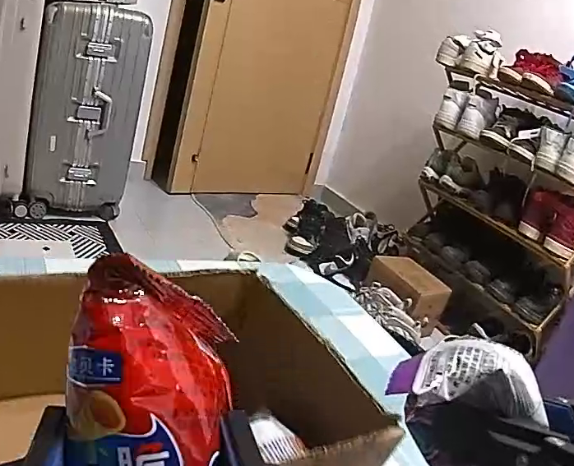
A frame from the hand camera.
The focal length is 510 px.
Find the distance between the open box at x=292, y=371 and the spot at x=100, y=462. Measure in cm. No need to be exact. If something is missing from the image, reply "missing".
28

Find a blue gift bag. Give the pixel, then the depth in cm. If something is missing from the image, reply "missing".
missing

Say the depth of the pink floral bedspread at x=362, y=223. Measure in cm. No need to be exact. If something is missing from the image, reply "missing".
missing

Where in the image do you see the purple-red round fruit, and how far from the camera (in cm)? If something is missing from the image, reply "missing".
missing

